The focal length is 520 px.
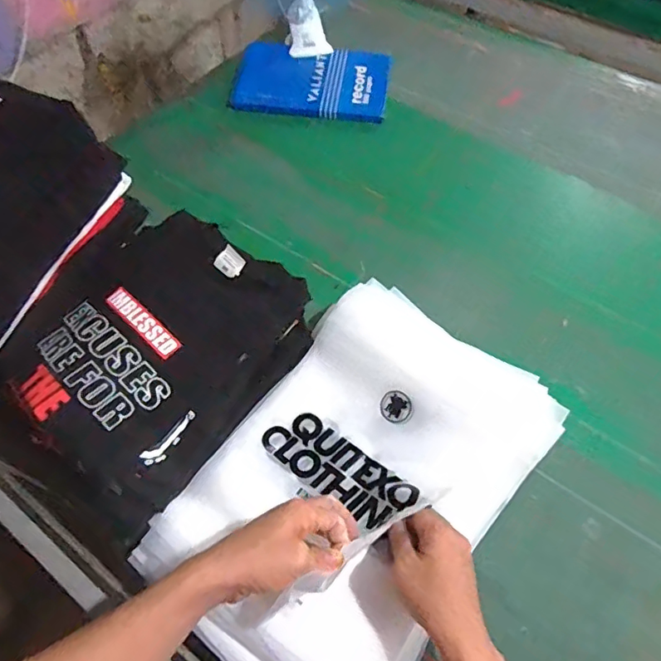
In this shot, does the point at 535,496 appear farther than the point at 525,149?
No

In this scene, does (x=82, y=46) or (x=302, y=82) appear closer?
(x=302, y=82)

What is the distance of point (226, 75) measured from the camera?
1.058 meters

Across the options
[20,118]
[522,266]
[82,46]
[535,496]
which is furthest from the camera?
[82,46]

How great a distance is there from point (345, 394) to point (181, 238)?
29.4cm

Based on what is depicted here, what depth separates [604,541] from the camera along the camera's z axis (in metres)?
0.562

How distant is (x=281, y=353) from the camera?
621 mm

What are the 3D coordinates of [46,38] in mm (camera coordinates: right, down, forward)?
(-831, -854, 1495)

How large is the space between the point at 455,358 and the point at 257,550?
1.021 feet

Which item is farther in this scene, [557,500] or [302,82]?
[302,82]

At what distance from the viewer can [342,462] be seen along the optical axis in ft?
1.922

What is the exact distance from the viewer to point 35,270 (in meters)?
0.568

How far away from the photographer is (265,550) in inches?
16.63

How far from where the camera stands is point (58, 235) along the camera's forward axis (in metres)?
0.567

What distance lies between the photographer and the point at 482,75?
1095mm

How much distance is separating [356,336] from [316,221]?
309 mm

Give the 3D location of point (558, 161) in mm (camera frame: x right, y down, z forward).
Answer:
(414, -307, 936)

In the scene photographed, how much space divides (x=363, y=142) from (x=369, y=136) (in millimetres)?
18

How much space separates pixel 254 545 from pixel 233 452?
169 mm

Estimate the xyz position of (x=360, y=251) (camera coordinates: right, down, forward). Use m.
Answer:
(0.050, -0.130, 0.846)

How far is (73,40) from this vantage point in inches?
62.26

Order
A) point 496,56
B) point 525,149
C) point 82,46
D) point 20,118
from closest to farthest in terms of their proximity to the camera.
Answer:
point 20,118 < point 525,149 < point 496,56 < point 82,46

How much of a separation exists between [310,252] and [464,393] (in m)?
0.356
